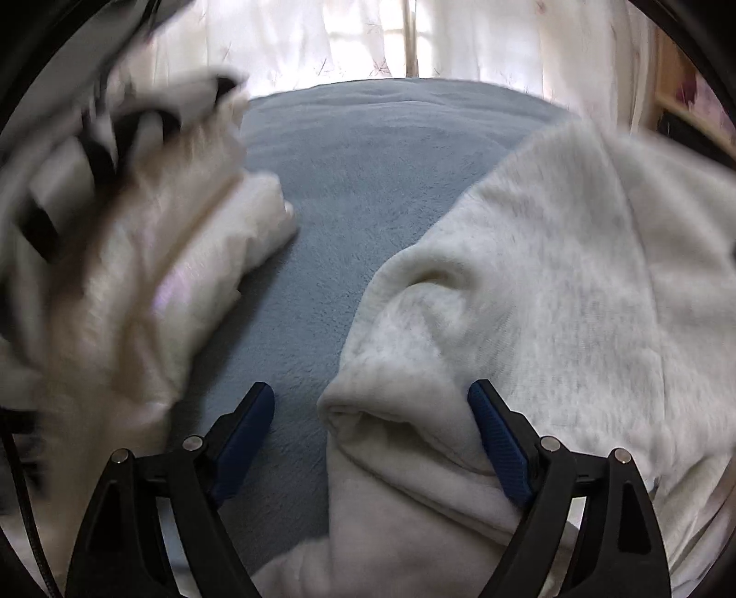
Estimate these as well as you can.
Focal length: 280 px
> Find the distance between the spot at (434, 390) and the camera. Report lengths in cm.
It's 8.9 centimeters away.
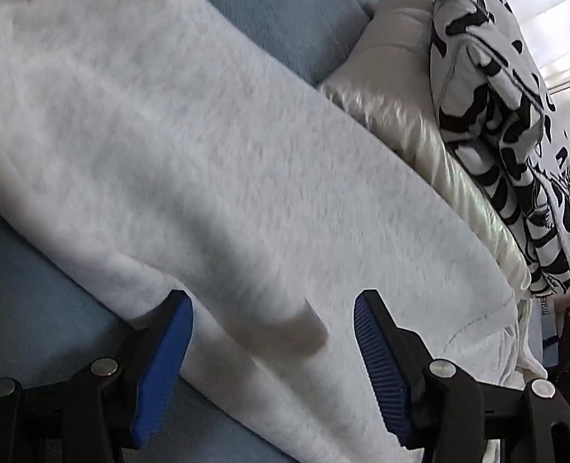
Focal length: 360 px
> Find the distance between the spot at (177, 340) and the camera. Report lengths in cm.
It's 9.4 centimeters away.
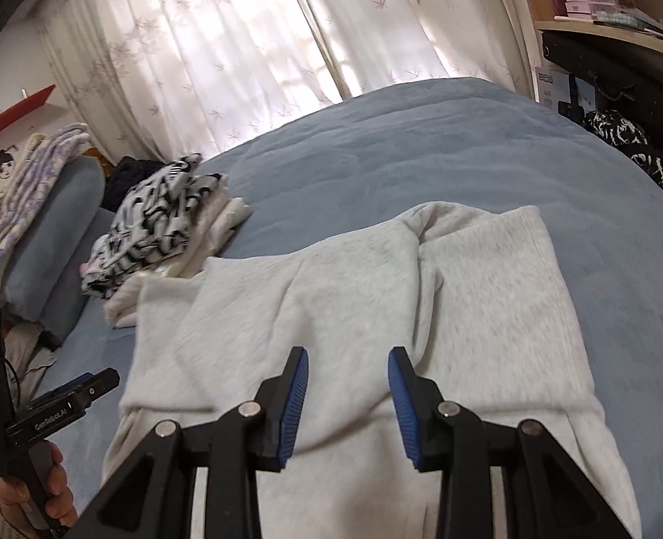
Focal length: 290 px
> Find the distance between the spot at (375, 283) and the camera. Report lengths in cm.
It's 23.6 centimeters away.
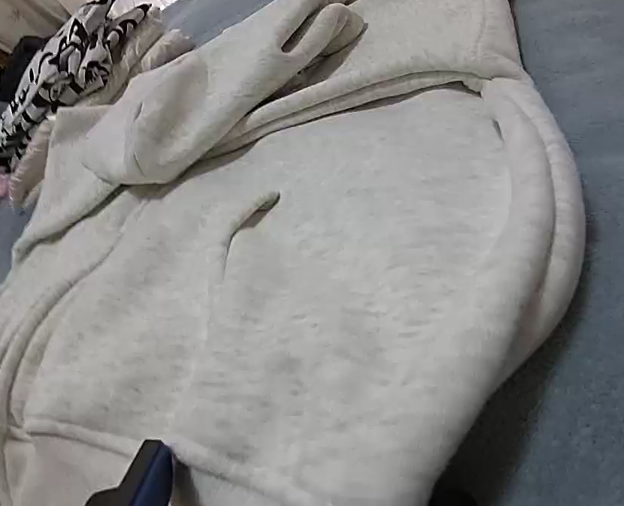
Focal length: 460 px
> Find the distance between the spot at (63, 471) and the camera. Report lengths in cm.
It's 15.4 centimeters away.
